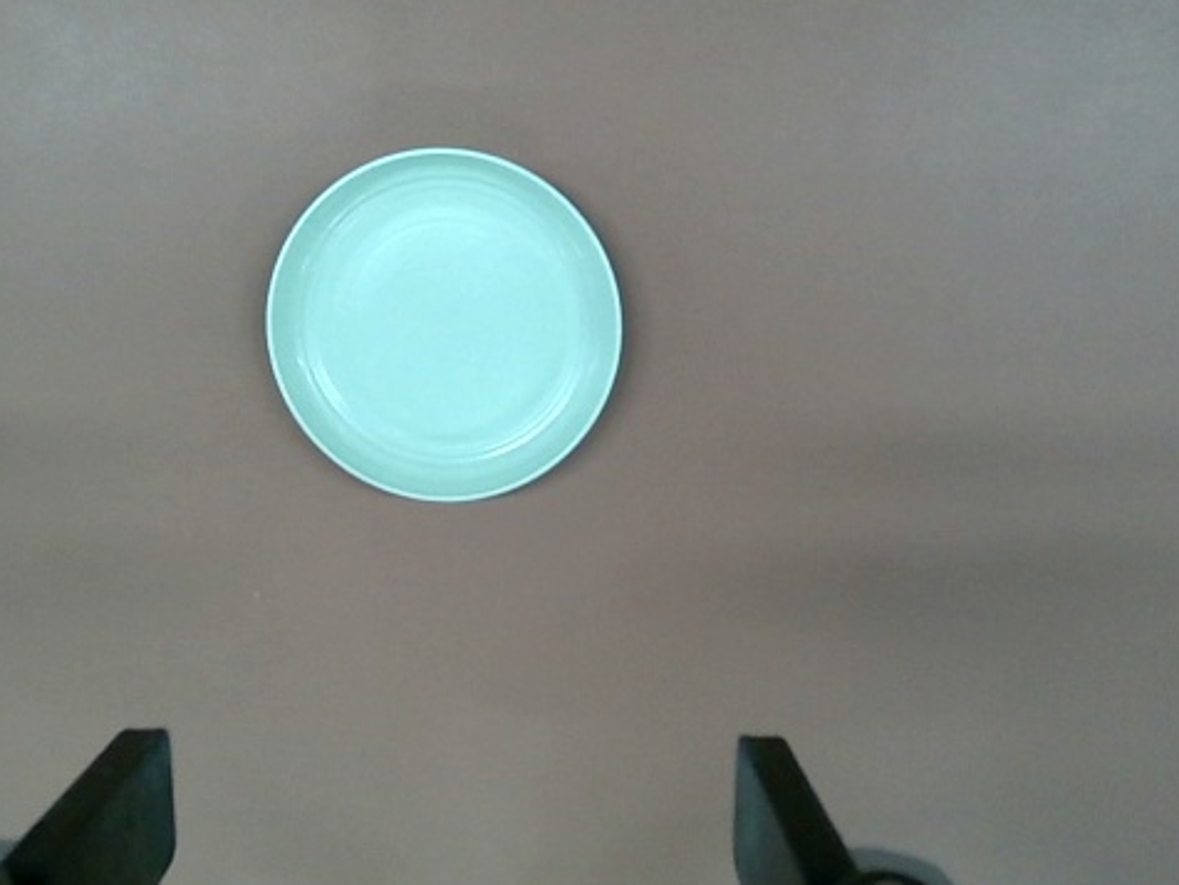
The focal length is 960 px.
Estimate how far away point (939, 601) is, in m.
0.59
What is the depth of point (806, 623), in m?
0.59
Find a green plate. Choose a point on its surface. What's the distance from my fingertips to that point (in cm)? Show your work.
Where the fingertips would meet: at (463, 757), depth ~ 16.4 cm
Green plate: at (444, 321), depth ~ 55.5 cm
Ahead = object depth - fingertip depth = 55.5 - 16.4 = 39.1 cm
Right of the fingertips ~ -3.6 cm
Down from the fingertips ~ -11.0 cm
Straight-line distance = sqrt(ahead**2 + right**2 + down**2) = sqrt(39.1**2 + (-3.6)**2 + (-11.0)**2) = 40.8 cm
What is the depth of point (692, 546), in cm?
58.4
